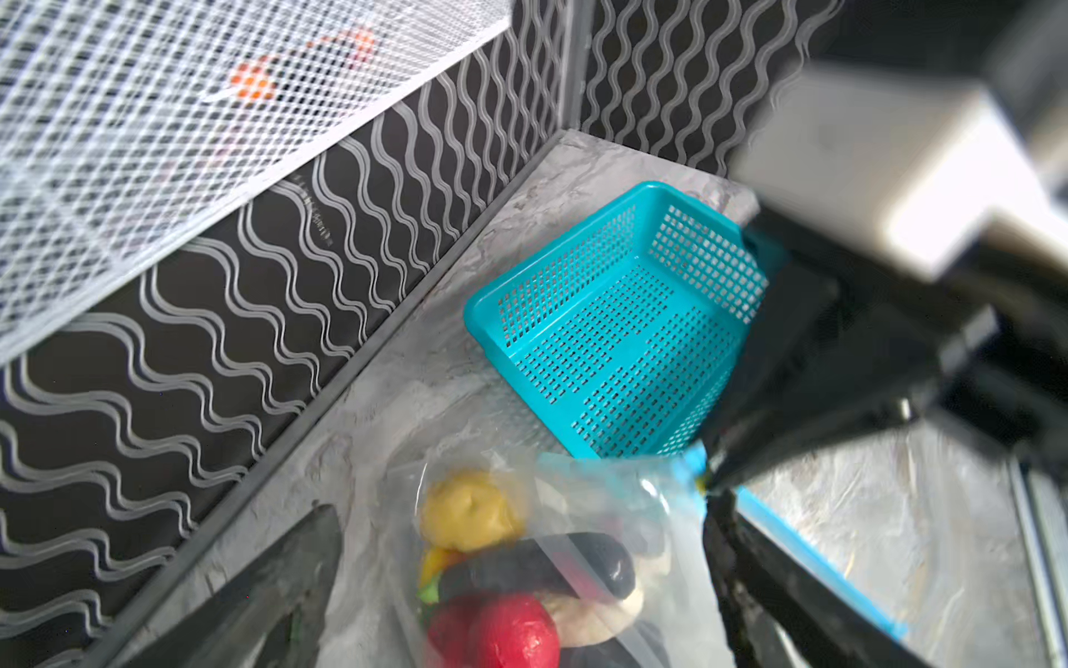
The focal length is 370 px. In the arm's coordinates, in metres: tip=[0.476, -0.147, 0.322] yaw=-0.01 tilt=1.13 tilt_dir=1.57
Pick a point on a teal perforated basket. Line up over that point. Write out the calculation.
Teal perforated basket: at (609, 328)
Where the gripper would land: (531, 598)
Gap right in the image: about 0.114 m
Gap up in the image: about 0.279 m
Image right, in the arm's axes = (cos(yaw), sin(yaw)) = (cos(-0.01), sin(-0.01)) = (1.000, -0.010)
Image up, in the arm's axes = (-sin(yaw), cos(yaw)) = (0.010, 1.000)
Move = gap right * image right + gap up * image up = 0.114 * (1.000, -0.010) + 0.279 * (0.010, 1.000) = (0.117, 0.278) m
Target = tip + move = (0.476, -0.147) + (0.117, 0.278) = (0.593, 0.131) m
Distance to move = sqrt(0.117^2 + 0.278^2) = 0.302 m
Lined up before the move (within 0.02 m)? 0.302 >= 0.02, so no
